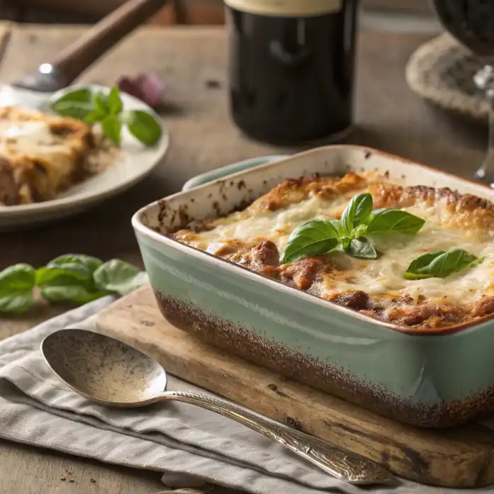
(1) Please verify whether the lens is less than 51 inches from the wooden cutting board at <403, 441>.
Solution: Yes
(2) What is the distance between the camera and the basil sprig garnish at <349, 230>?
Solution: Estimated at 37.3 inches.
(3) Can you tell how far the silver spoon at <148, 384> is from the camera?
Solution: The depth is 37.2 inches.
